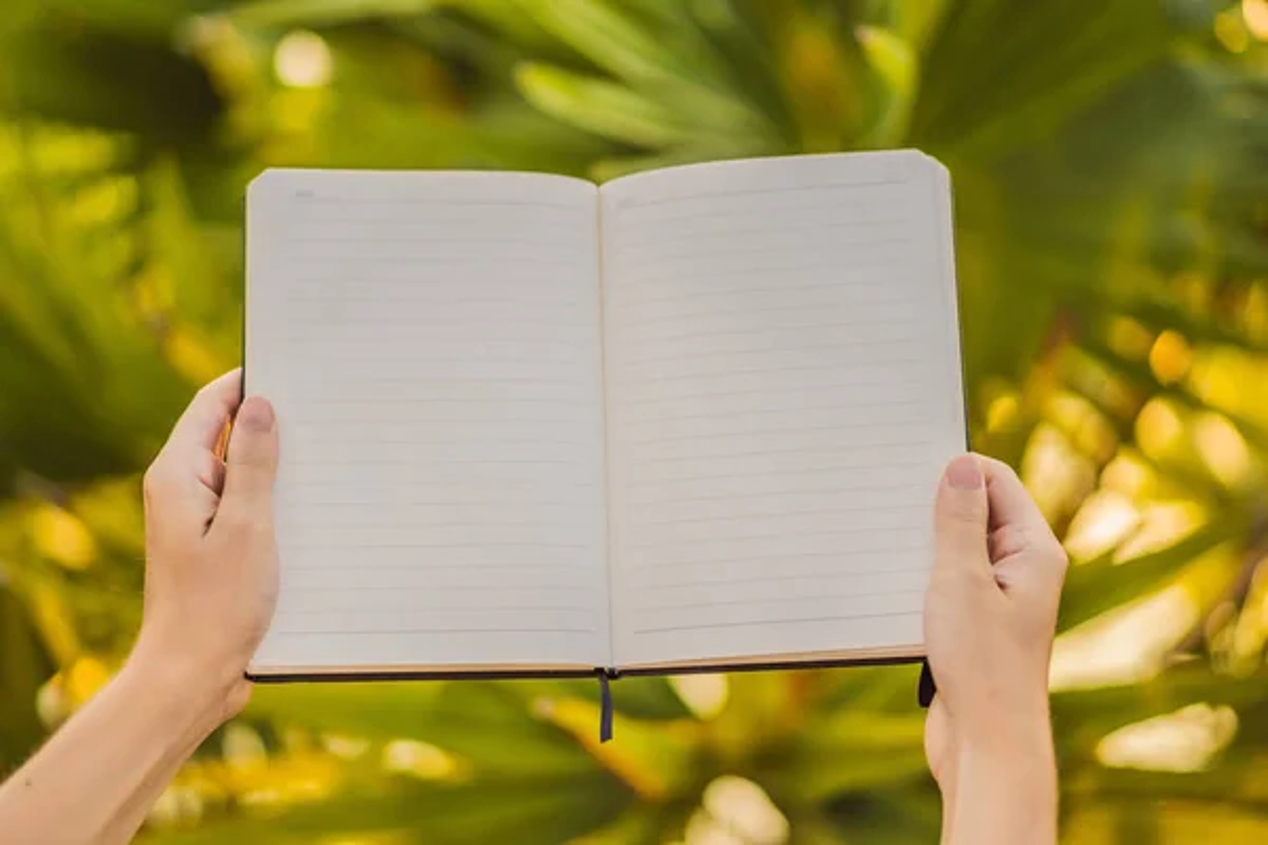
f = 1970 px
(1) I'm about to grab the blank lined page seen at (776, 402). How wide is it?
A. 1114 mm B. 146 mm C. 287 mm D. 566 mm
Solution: B. 146 mm
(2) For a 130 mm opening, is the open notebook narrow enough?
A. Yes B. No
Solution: B. No
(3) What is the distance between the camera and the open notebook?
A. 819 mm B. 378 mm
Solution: A. 819 mm
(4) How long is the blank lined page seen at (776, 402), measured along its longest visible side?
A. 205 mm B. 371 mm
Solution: A. 205 mm
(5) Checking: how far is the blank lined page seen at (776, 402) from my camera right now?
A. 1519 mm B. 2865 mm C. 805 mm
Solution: C. 805 mm
